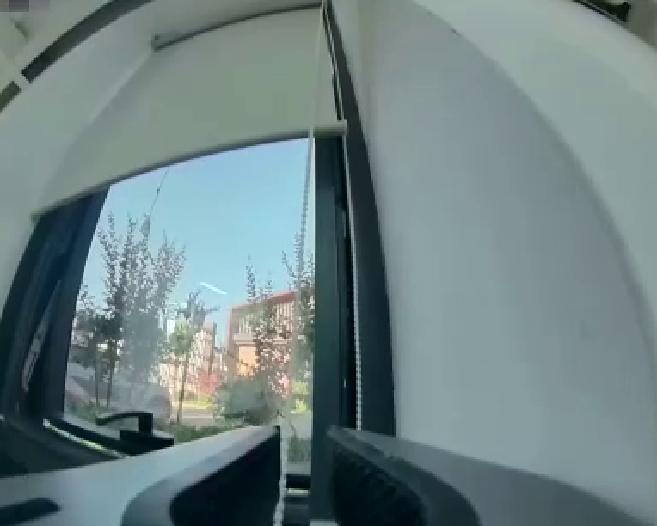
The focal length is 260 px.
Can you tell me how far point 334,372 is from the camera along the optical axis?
259 mm

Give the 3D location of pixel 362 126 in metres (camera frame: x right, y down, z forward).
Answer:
(0.055, -0.218, 0.400)

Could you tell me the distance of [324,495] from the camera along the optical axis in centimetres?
19.6

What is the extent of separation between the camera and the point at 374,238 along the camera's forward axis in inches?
11.65

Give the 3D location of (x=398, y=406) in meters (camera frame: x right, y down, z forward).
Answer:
(0.065, 0.126, 0.208)

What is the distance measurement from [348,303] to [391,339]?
8.0 cm

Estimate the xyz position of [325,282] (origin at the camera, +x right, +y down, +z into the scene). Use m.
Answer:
(-0.003, 0.024, 0.312)

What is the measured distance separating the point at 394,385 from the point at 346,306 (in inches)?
4.35

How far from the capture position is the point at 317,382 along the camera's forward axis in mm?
255

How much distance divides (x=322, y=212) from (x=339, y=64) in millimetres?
377

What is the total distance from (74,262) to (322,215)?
2.084 ft

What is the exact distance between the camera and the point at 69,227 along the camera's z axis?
0.487 meters

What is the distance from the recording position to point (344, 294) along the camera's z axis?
31.2 centimetres

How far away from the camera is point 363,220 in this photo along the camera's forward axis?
307mm

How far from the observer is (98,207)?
55.9 cm

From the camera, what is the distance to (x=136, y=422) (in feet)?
1.076
